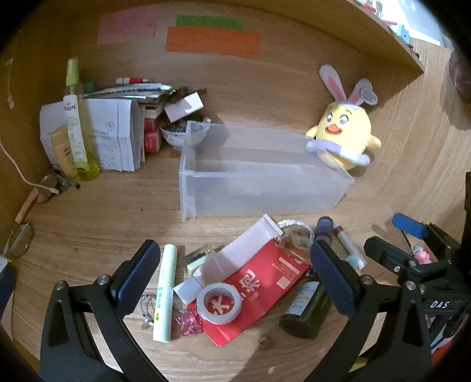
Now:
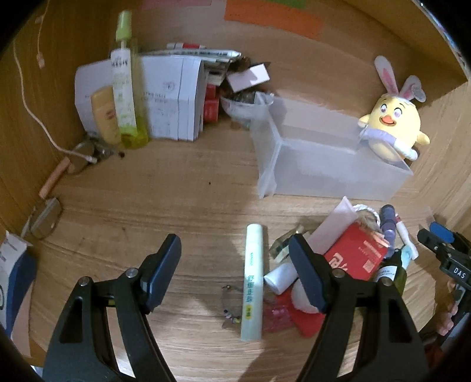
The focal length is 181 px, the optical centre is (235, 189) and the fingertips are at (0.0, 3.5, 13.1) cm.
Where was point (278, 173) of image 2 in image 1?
[199, 198]
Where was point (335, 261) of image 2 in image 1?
[247, 277]
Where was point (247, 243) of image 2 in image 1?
[162, 260]
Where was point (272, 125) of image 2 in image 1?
[183, 157]
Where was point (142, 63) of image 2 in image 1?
[88, 105]
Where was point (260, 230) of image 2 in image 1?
[174, 250]
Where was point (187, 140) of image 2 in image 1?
[129, 171]
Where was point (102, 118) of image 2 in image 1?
[61, 154]
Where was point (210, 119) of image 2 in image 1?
[151, 149]
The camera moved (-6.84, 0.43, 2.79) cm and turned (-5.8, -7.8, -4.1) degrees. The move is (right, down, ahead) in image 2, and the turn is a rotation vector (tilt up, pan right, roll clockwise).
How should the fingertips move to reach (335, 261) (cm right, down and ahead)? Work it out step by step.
In image 1: (247, 277)
Lens distortion: too large to triangulate
Estimated depth ≈ 15.0 cm
Right of the camera ≈ 9.9 cm
Down from the camera ≈ 7.1 cm
Offset = (right, down, depth) - fingertips = (9.9, 7.1, 15.0) - (0.0, 3.5, 13.1) = (9.9, 3.6, 1.9) cm
Between the fingers? no
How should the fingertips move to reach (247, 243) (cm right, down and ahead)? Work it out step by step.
In image 1: (162, 260)
Lens distortion: too large to triangulate
Estimated depth ≈ 15.7 cm
Right of the camera = (x - centre x) * depth / focal length = (247 - 235) * 15.7 / 181 = 1.0 cm
Down from the camera = (y - centre y) * depth / focal length = (243 - 189) * 15.7 / 181 = 4.7 cm
Offset = (right, down, depth) - fingertips = (1.0, 4.7, 15.7) - (0.0, 3.5, 13.1) = (1.0, 1.2, 2.6) cm
Between the fingers? no
